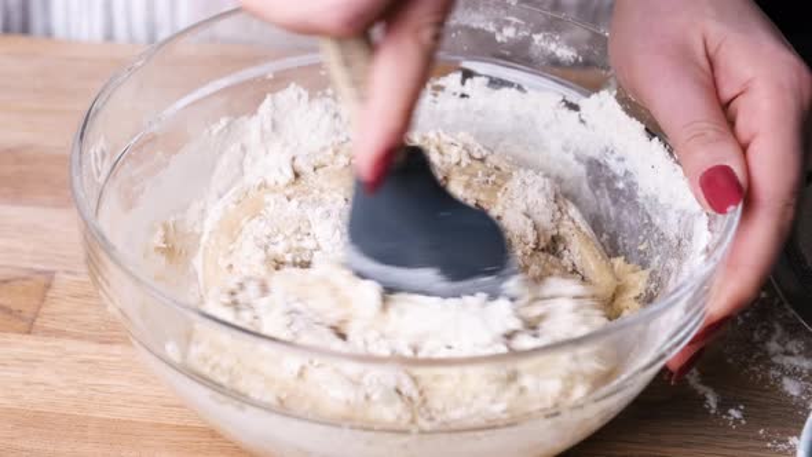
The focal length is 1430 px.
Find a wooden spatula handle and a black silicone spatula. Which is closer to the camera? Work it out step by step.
Wooden spatula handle: at (348, 68), depth: about 54.2 cm
Black silicone spatula: at (414, 215), depth: about 59.9 cm
Comparison: 54.2 < 59.9
Closer: wooden spatula handle
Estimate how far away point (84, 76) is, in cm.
86.8
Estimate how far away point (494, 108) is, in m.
0.771
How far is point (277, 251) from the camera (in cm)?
67.7
